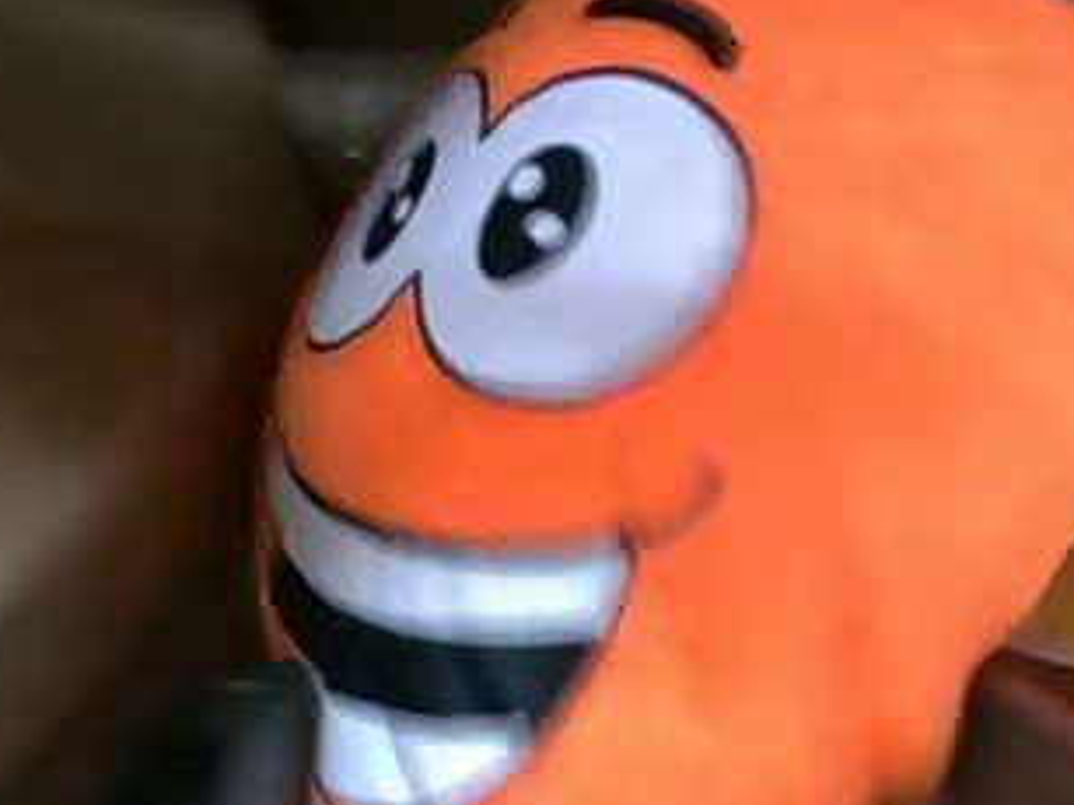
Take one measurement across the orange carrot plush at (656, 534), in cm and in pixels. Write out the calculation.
Real size ≈ 6.2 cm
Edge pixels: (309, 299), (952, 734)
Size in the image = √((952 - 309)² + (734 - 299)²) = 776 px
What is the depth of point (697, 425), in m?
0.09
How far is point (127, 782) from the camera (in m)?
0.08
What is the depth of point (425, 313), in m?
0.10
